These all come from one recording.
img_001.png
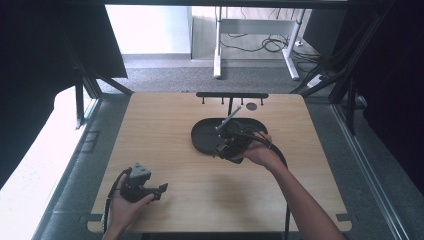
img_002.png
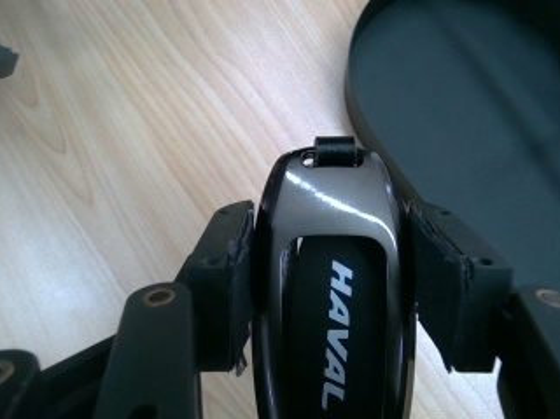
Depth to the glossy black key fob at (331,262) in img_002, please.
81 millimeters
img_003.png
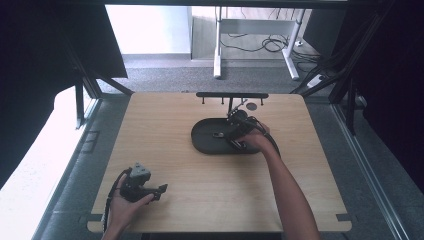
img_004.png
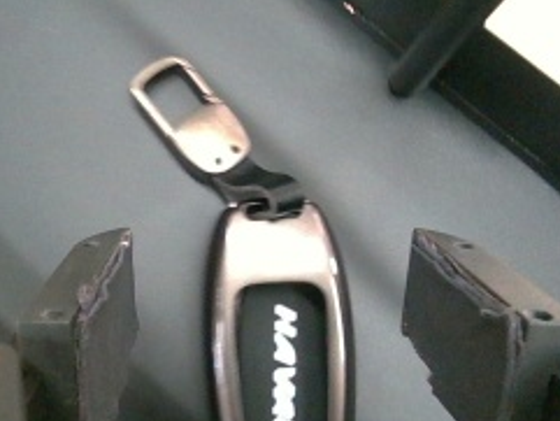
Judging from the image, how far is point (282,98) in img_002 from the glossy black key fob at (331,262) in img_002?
193 millimeters
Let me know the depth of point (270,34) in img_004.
174 millimeters
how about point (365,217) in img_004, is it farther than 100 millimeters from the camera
Yes
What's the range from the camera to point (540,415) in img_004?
73 millimeters
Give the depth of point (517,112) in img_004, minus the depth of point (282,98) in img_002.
-87 millimeters
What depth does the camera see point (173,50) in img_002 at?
263 millimeters
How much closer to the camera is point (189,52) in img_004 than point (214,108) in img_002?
86 millimeters
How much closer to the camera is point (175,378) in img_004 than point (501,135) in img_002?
95 millimeters
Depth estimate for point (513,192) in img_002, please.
233 millimeters
